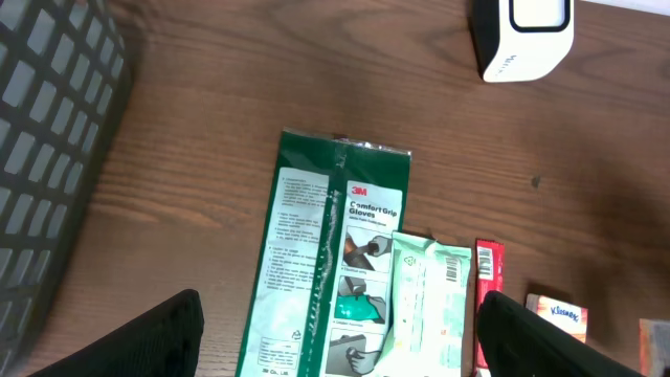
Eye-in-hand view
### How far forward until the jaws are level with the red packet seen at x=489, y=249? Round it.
22 cm

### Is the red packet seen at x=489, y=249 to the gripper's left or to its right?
right

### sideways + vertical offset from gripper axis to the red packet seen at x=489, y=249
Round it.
16 cm to the right; 14 cm down

